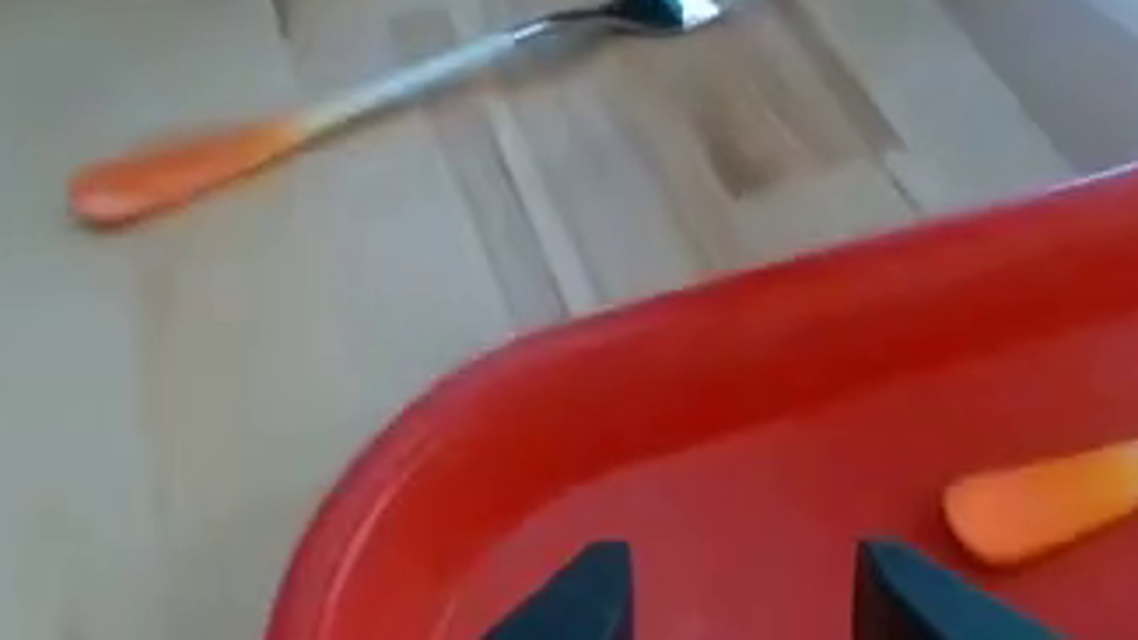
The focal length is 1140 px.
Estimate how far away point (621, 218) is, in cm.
26.1
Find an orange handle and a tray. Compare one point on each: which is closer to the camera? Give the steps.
Orange handle: pixel (162, 176), depth ≈ 27.8 cm
Tray: pixel (733, 424), depth ≈ 21.9 cm
Depths: 21.9 < 27.8
Closer: tray
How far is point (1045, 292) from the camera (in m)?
0.226
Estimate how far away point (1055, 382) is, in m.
0.221
